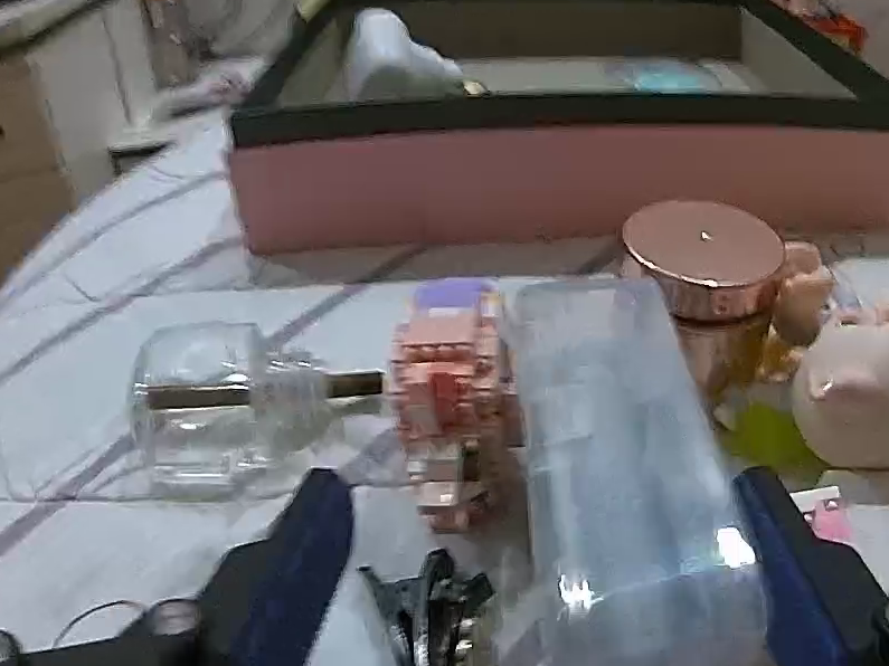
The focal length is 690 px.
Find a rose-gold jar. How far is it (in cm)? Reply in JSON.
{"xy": [710, 262], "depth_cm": 17.2}
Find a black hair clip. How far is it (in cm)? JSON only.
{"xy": [437, 619], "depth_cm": 13.1}
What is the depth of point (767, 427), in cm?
17.6
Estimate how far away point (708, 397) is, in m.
0.18
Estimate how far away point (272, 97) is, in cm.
28.0
